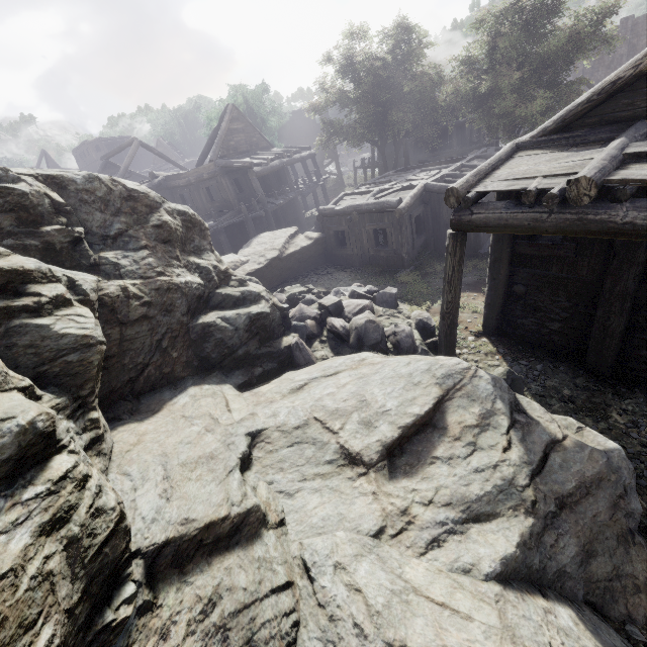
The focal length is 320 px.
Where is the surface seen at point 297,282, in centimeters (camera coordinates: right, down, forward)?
(-123, -196, 1549)

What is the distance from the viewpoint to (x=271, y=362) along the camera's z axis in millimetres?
8336

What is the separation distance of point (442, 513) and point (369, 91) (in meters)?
28.9

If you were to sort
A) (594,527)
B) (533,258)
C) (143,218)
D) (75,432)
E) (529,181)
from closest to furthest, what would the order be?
(75,432)
(594,527)
(529,181)
(143,218)
(533,258)

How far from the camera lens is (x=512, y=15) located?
1928 cm

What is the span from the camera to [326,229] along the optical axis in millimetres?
16531

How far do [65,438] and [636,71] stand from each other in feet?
31.2

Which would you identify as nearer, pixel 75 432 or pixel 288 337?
pixel 75 432

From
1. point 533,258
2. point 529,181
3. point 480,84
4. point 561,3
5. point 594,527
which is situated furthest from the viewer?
point 480,84

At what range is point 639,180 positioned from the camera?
178 inches

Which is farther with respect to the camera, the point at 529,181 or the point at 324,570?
the point at 529,181

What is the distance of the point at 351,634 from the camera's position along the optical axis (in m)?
3.10

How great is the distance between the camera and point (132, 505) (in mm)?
3668

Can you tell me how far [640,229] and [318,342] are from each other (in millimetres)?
6919

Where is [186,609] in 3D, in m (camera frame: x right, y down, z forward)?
(-1.36, 2.83, 3.21)

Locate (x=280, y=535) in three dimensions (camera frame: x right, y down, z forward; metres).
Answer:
(-0.55, 2.71, 4.14)

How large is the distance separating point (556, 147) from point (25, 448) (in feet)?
31.0

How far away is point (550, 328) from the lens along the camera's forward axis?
8.24 m

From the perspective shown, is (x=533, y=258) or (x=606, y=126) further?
(x=533, y=258)

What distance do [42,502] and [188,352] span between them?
14.9 feet

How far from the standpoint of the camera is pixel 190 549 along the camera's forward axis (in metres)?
3.57

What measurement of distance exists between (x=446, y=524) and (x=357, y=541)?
1.25m

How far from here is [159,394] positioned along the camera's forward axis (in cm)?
593
